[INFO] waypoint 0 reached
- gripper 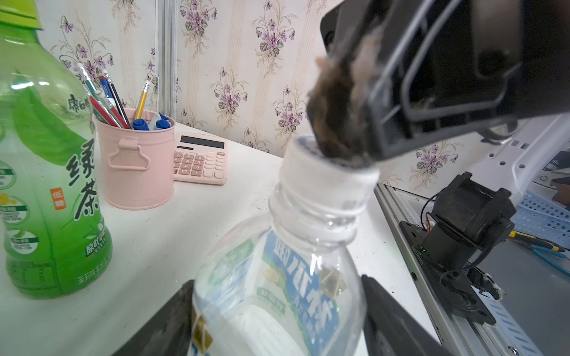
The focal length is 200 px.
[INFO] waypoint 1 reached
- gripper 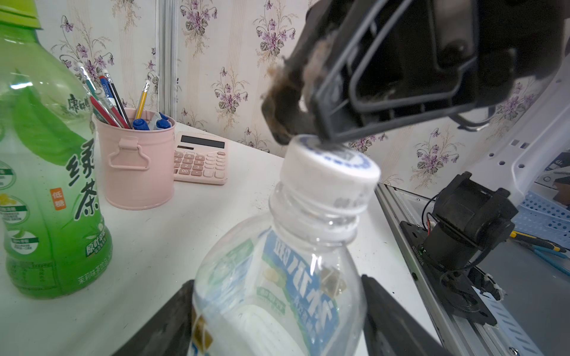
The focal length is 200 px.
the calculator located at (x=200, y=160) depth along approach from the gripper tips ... 33.3 centimeters.
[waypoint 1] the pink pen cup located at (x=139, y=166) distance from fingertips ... 26.2 centimeters.
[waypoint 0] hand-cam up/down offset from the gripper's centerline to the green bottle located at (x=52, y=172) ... 2.6 centimeters up.
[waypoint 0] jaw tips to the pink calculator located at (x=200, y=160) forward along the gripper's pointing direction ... 33.3 centimeters.
